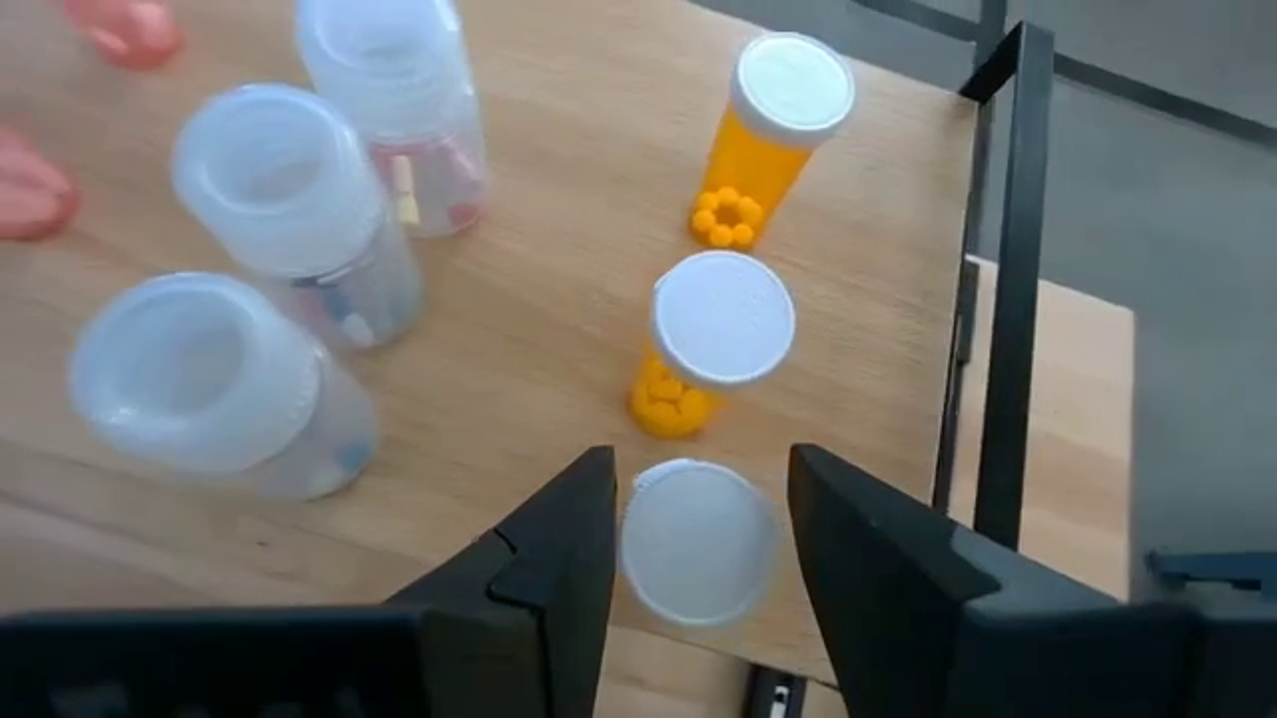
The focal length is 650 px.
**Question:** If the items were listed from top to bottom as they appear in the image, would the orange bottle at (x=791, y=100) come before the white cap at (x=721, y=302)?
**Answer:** Yes.

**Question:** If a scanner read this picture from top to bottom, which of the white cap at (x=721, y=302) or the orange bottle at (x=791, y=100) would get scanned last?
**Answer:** The white cap.

